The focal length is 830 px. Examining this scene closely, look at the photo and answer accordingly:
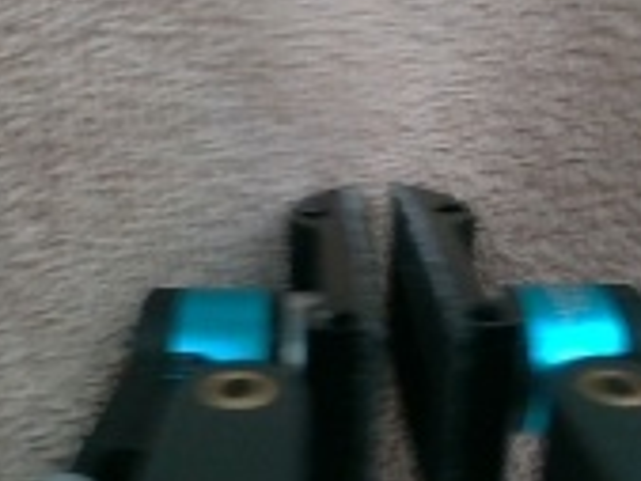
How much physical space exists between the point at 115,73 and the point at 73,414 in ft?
0.17

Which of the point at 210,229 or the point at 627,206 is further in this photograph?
the point at 627,206

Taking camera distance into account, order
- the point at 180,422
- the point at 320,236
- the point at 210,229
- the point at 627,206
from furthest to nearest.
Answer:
the point at 627,206 > the point at 210,229 > the point at 320,236 > the point at 180,422

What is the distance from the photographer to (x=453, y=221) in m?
0.10

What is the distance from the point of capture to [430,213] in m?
0.10

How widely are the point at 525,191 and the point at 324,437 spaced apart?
7.3 centimetres

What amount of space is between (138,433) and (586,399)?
38 millimetres

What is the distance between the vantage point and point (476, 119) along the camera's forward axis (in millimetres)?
144

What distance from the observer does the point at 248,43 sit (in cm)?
13.7

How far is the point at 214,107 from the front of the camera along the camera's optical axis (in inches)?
4.88

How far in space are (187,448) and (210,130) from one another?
0.223 feet

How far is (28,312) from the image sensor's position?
0.11 metres

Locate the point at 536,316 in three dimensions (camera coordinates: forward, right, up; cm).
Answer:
(8.1, 2.1, -0.7)

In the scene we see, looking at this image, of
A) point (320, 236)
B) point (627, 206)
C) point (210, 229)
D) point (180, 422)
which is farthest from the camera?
point (627, 206)

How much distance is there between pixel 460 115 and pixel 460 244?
5.5 centimetres

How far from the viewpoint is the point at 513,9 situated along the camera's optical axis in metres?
0.15

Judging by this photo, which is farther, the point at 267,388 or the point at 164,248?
the point at 164,248

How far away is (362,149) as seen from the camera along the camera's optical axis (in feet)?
0.42

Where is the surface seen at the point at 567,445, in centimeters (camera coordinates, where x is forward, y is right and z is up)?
(6.8, 2.0, -1.7)

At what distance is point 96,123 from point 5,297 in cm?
2.9

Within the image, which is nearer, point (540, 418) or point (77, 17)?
point (540, 418)

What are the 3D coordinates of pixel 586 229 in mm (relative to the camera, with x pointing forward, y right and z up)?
(140, 44, 2)

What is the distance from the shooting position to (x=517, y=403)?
0.08 m
